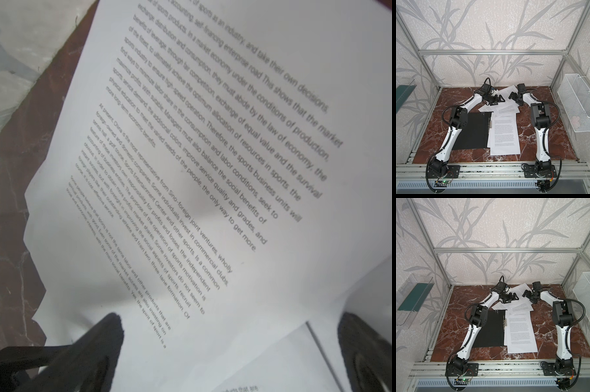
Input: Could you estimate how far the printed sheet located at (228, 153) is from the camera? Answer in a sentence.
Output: The printed sheet located at (228, 153) is at a depth of 11.4 cm.
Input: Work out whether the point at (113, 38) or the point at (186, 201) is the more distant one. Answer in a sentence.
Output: In this photo, of the point at (113, 38) and the point at (186, 201), the more distant one is the point at (113, 38).
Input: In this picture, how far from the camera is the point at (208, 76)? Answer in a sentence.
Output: Along the camera's viewing axis, the point at (208, 76) is 11.7 cm out.
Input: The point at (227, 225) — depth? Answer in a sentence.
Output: The point at (227, 225) is at a depth of 11.7 cm.
